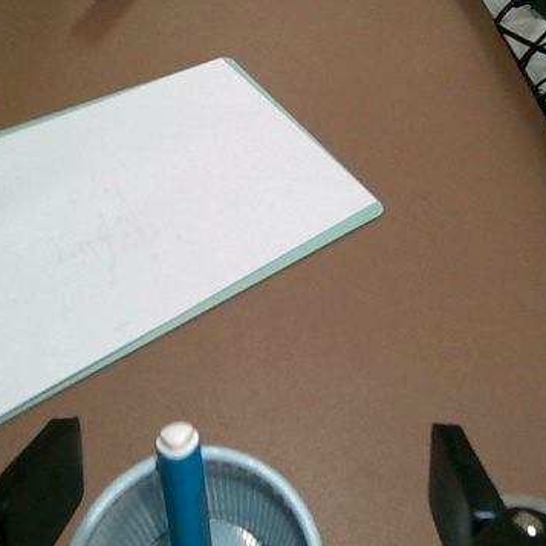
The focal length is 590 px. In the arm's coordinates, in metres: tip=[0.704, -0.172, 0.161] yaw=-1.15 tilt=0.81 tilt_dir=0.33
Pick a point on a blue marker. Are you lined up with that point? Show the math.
Blue marker: pixel (179, 502)
Where the gripper would land if lowered vertically: (249, 540)
Error right in the picture ~ -0.027 m
Error up in the picture ~ -0.001 m
Picture right, in the arm's axes = (cos(yaw), sin(yaw)) = (cos(-1.15), sin(-1.15)) = (0.408, -0.913)
Picture up, in the arm's axes = (-sin(yaw), cos(yaw)) = (0.913, 0.408)
Move = error right * picture right + error up * picture up = -0.027 * (0.408, -0.913) + (-0.001) * (0.913, 0.408) = (-0.012, 0.024) m
Goal = tip + move = (0.704, -0.172) + (-0.012, 0.024) = (0.692, -0.148) m
Distance to move = sqrt((-0.012)**2 + 0.024**2) = 0.027 m
Lined up (within 0.02 m)? 0.027 >= 0.02, so no
